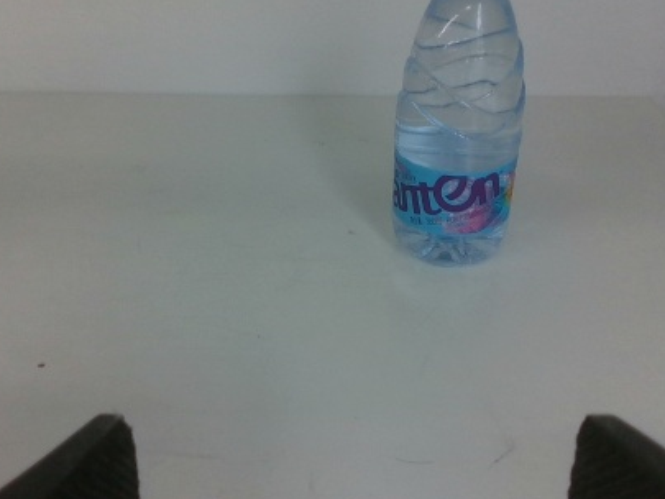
Centering the tool tip on the bottle seen at (x=460, y=100) calls for a sideways translation of 61 mm to the right.
The fingertips would come level with the bottle seen at (x=460, y=100) after a forward move of 260 mm.
